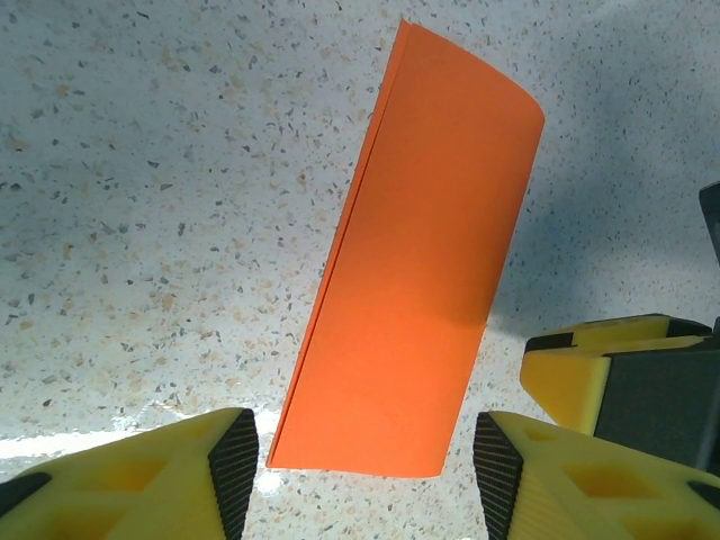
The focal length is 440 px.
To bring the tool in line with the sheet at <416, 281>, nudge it right.
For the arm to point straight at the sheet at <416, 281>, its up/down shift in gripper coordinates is 23 millimetres down.
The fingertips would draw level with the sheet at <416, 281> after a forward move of 108 millimetres.
